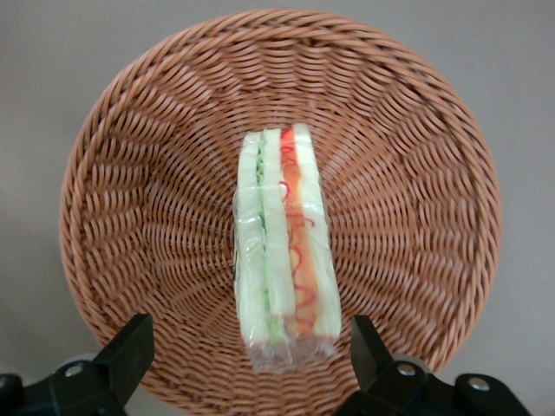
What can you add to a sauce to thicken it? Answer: Cornstarch mixed with cold water
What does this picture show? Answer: A plastic-wrapped sandwich with layered fillings lies in a round brown woven basket, with black gripper fingers at the bottom of the view.
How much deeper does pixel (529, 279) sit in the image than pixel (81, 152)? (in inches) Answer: 2.4in.
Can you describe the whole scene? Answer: A round, brown woven basket sits on a plain grey surface, seen from above. Inside it is a sandwich in clear wrapping, with pale bread and green and orange-red fillings showing. Two black gripper fingers reach in from the bottom corners.
